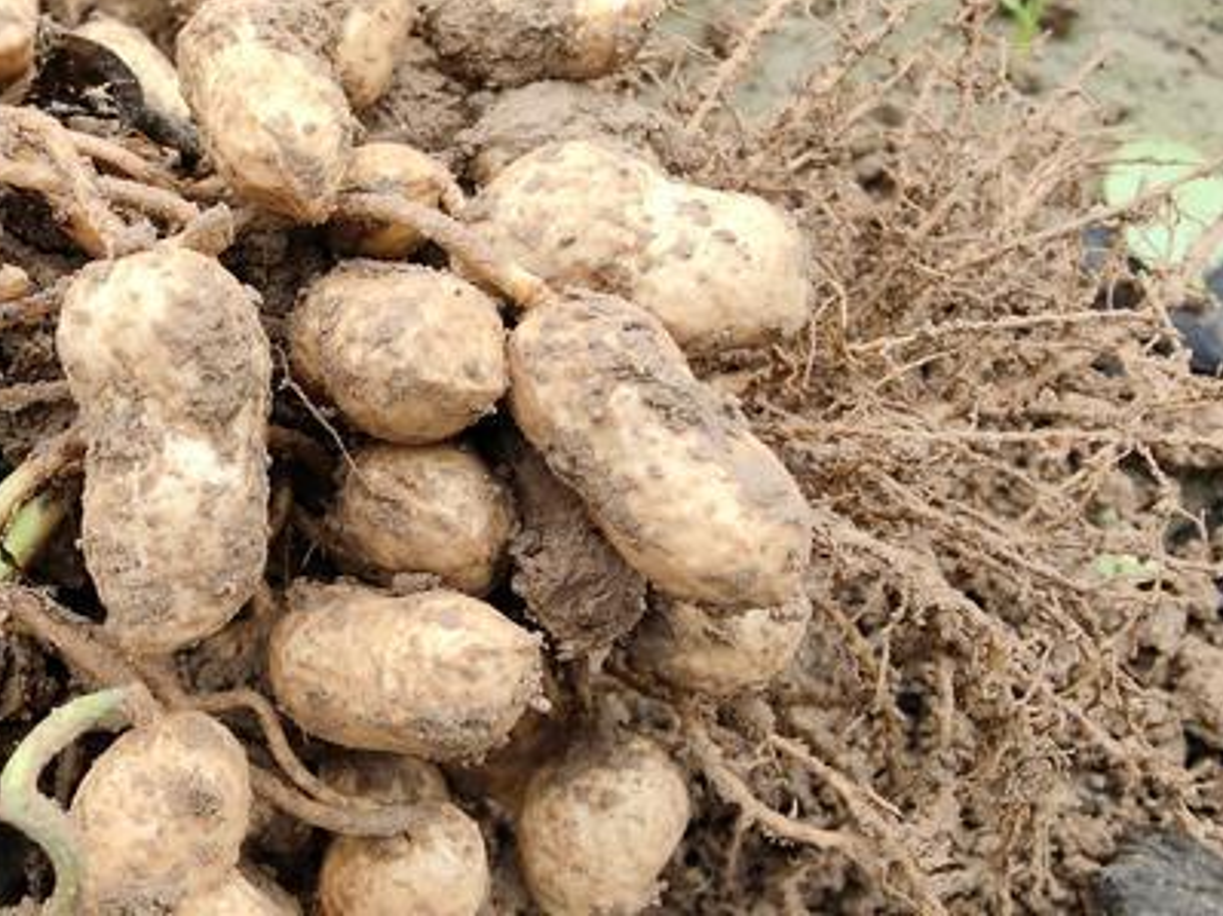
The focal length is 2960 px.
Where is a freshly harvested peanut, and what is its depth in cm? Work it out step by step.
Position in the image: (170, 442)
Opposite edges: (157, 249), (182, 644)
Span in the image = sqrt((182 - 157)^2 + (644 - 249)^2) = 396 px
Actual span ≈ 3.6 cm
Distance from the camera = focal length * actual span / span in the image = 2960 * 3.6 / 396 = 26.9 cm
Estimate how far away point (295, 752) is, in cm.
29.6
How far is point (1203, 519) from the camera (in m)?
0.355
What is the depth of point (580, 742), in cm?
30.0
